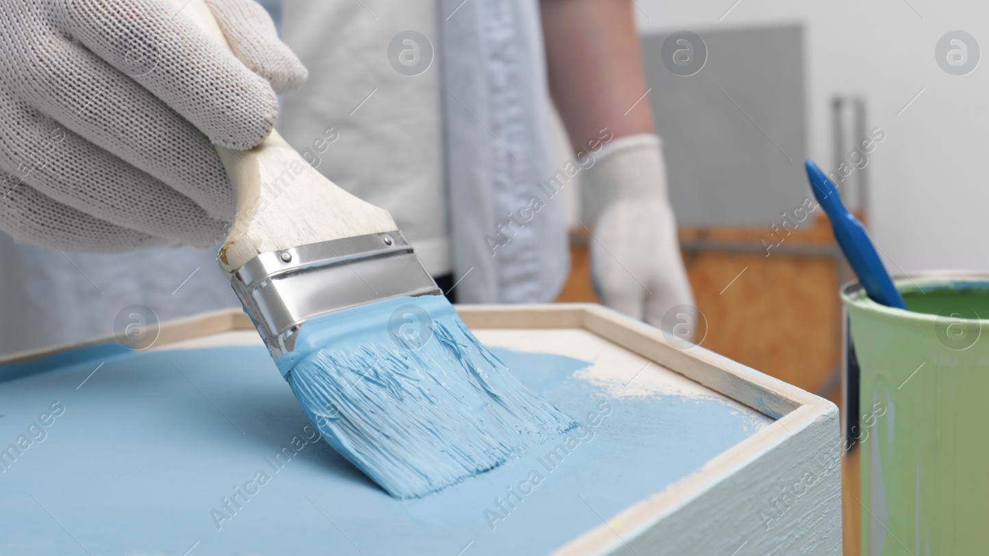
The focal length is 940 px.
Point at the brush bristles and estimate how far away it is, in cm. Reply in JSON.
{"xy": [419, 402], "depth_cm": 29.9}
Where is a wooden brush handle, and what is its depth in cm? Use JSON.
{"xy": [266, 165], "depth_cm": 34.6}
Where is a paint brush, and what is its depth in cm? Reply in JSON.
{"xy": [353, 307], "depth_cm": 31.4}
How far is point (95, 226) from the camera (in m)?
0.40
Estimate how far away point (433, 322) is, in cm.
32.8
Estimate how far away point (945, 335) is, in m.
0.28
